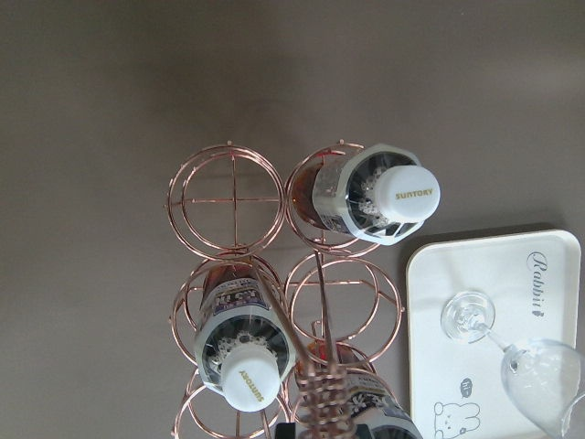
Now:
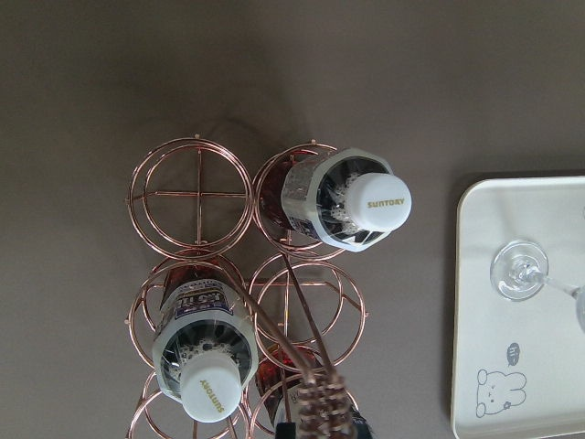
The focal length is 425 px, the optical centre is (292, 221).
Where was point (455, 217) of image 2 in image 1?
[404, 277]
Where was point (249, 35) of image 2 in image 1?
[205, 136]
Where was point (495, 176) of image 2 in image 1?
[440, 239]
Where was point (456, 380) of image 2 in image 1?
[414, 414]
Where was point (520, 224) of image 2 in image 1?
[466, 277]
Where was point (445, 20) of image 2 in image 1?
[385, 104]
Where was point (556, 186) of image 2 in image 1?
[499, 241]
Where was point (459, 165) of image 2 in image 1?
hidden
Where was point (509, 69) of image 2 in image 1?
[449, 142]
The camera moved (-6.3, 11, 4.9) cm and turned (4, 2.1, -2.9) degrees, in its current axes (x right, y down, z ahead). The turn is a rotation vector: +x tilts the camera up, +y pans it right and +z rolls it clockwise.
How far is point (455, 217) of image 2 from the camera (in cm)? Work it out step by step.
In image 1: (404, 277)
Lens distortion: small
Without the rotation = (404, 277) rotated by (-4, -2.1, 2.9) degrees = (385, 312)
Disparity in y = 312 - 217 = 95 px
Pixels from centre = 312 - 221 = 91 px
Depth = (focal length * move down - pixels from centre * move ahead) / disparity = (425 * 11 - 91 * 4.9) / 95 = (4675 - 445.9) / 95 = 4229.1 / 95 = 44.5 cm
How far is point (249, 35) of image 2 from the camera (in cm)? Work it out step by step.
In image 1: (205, 136)
Lens distortion: small
Without the rotation = (205, 136) rotated by (-4, -2.1, 2.9) degrees = (193, 161)
Disparity in y = 161 - 35 = 126 px
Pixels from centre = 161 - 221 = -60 px
Depth = (focal length * move down - pixels from centre * move ahead) / disparity = (425 * 11 - (-60) * 4.9) / 126 = (4675 - (-294)) / 126 = 4969 / 126 = 39.4 cm
